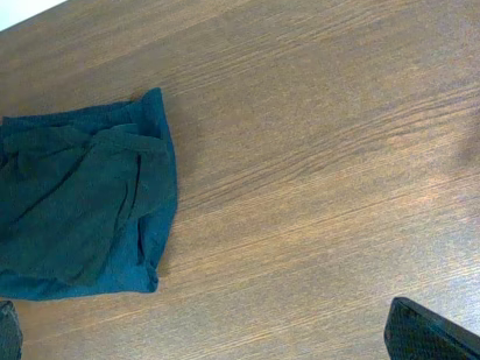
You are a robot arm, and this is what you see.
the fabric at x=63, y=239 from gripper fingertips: 38.6 cm
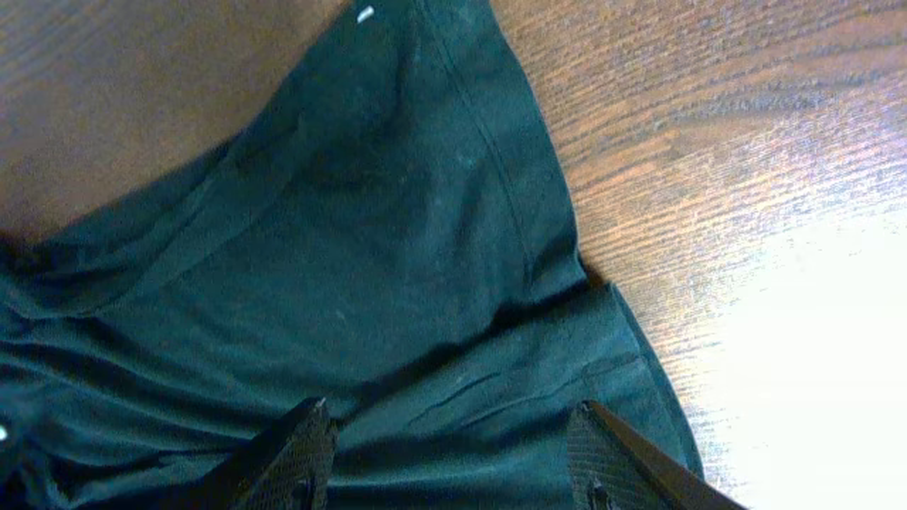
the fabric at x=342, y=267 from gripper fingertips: 13.7 cm
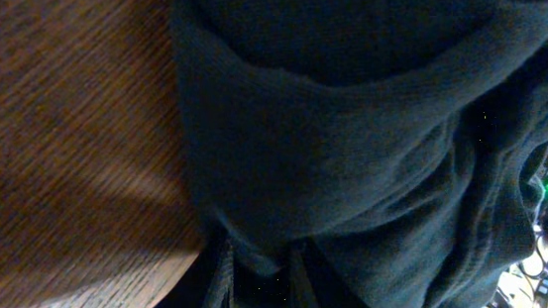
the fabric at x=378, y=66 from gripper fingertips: 6.0 cm
